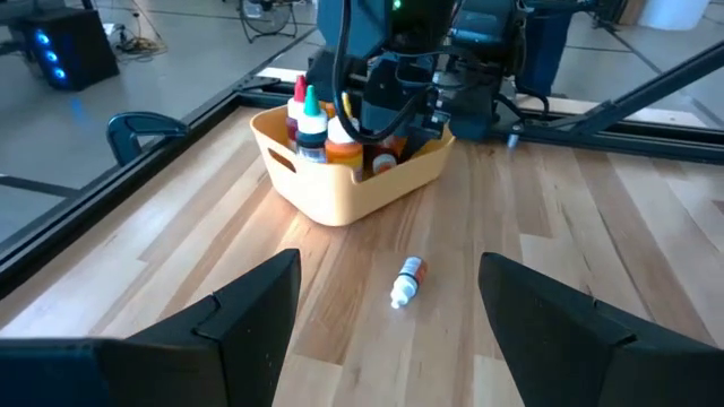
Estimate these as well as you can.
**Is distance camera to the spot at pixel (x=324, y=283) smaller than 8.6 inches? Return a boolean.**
False

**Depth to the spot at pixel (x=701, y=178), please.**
Approximately 17.7 inches

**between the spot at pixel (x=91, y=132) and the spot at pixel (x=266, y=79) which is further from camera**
The spot at pixel (x=91, y=132)

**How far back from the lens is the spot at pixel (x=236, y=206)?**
Approximately 15.2 inches

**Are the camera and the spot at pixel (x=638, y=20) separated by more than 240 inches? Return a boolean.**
False

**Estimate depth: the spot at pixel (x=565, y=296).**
Approximately 3.0 inches

